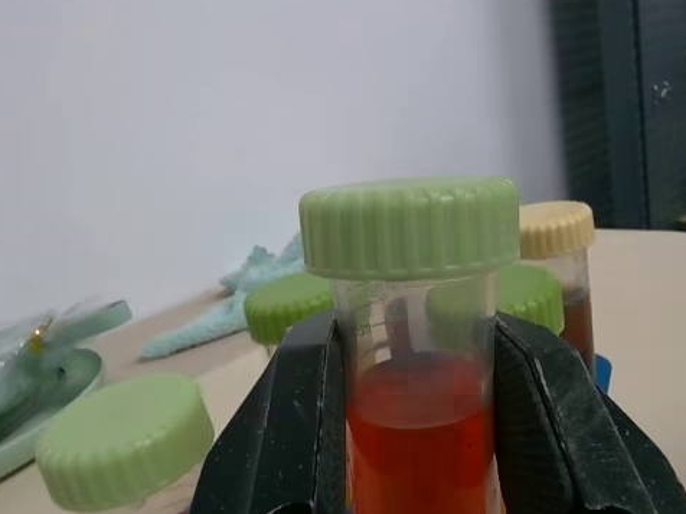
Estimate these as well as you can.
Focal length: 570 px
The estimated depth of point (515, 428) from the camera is 3.0 in.
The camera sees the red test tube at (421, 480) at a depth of 3.3 in.
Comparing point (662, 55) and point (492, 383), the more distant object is point (662, 55).
